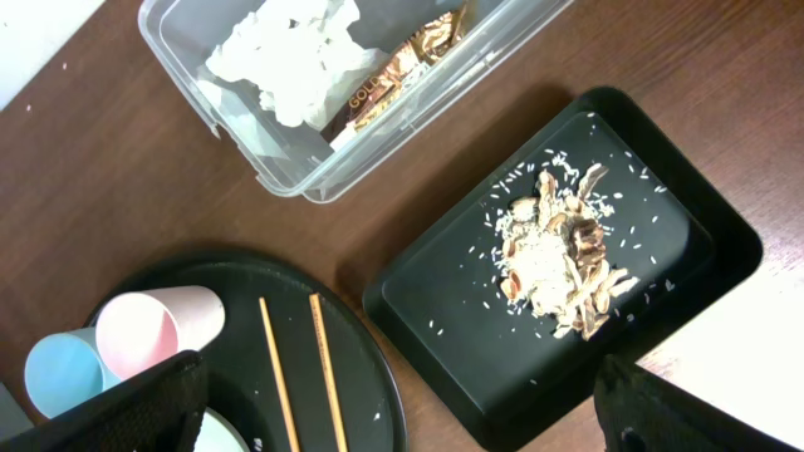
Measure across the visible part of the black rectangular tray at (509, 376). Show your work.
Actual size ≈ 27.5 cm
Opposite edges: (434, 388), (689, 163)
Apparent size = √((689 - 434)² + (388 - 163)²) = 340 px
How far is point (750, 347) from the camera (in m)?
0.34
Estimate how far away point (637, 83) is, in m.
0.35
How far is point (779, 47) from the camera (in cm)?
32.9
